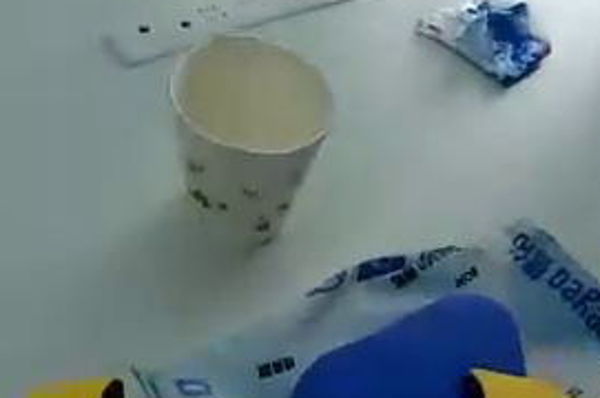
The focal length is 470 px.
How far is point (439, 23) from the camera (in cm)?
41.9
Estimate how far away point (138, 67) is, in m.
0.306
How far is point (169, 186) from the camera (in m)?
0.243
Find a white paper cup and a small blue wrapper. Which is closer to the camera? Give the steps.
White paper cup: at (251, 102), depth ~ 21.7 cm
Small blue wrapper: at (503, 36), depth ~ 41.8 cm
Compare the depths: 21.7 < 41.8
Closer to the camera: white paper cup
